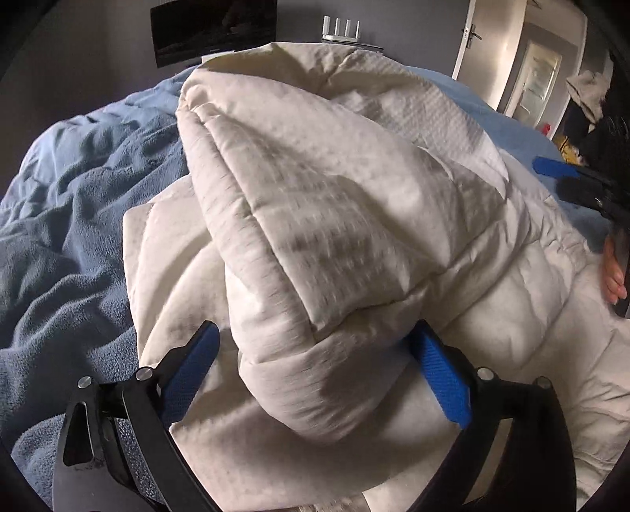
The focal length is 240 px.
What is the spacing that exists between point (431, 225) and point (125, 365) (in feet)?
0.659

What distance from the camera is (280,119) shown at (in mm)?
103

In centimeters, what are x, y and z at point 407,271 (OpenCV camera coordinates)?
(3.7, 0.5, 9.2)

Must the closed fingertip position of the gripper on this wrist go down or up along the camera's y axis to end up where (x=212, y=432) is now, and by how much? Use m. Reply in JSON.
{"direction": "down", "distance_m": 0.043}

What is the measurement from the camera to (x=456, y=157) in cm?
16.9

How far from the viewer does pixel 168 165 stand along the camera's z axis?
0.237 meters

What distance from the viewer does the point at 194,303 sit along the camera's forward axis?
0.106 meters

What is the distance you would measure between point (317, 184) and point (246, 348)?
0.064 metres

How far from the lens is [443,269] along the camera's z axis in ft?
0.353

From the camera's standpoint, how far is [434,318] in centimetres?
11.4

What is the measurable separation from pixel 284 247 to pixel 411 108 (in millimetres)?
179

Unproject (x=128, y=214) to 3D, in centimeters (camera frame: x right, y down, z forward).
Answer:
(-15.1, -3.6, 15.2)

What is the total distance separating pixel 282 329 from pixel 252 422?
57 millimetres

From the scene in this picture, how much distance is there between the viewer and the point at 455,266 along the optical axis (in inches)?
4.33

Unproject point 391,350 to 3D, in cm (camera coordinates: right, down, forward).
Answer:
(3.3, 3.8, 9.5)

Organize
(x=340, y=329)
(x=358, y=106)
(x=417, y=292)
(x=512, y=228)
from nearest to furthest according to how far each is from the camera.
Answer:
(x=340, y=329)
(x=417, y=292)
(x=512, y=228)
(x=358, y=106)

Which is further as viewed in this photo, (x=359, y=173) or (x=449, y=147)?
(x=449, y=147)

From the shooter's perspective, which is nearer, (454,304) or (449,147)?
(454,304)

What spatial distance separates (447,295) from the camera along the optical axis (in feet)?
0.372

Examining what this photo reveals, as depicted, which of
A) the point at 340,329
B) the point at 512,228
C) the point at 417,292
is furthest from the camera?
the point at 512,228

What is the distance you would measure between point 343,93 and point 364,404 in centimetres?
20.1

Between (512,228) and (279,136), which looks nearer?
(279,136)

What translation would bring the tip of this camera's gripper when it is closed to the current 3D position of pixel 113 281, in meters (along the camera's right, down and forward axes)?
(-0.169, -0.016, 0.021)

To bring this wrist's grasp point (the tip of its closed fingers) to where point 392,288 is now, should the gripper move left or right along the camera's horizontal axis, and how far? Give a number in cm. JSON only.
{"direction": "right", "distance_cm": 3.0}

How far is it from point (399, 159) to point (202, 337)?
117mm

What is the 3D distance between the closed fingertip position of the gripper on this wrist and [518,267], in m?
0.155

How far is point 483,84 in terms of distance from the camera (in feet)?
4.076
